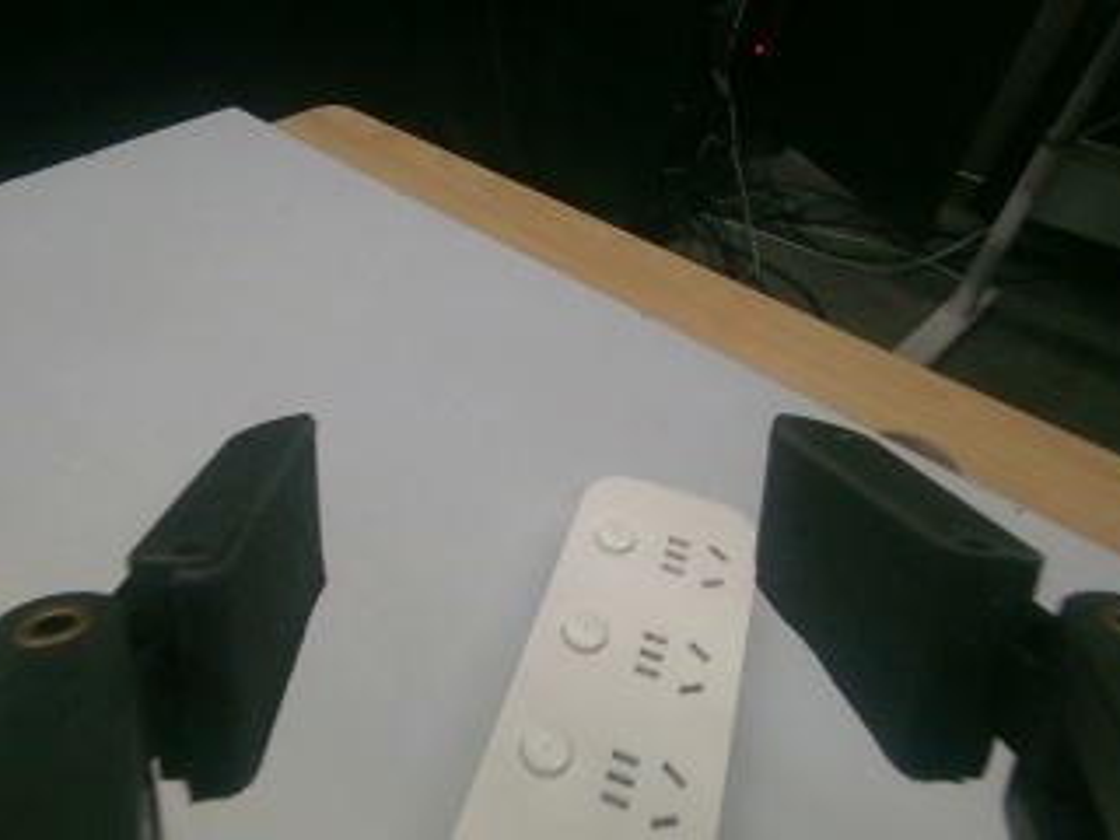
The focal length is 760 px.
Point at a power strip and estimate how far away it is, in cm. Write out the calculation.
Location: (610, 743)
Opposite edges: (521, 655), (735, 690)
Apparent span = √((735 − 521)² + (690 − 655)²) = 217 px
True span ≈ 6.7 cm
Distance from the camera = focal length × true span ÷ apparent span = 760 × 6.7 ÷ 217 = 23.5 cm
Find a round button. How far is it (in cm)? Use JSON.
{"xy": [544, 743], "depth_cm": 22.1}
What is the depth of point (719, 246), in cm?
186.8
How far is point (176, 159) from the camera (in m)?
0.56
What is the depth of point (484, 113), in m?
1.51
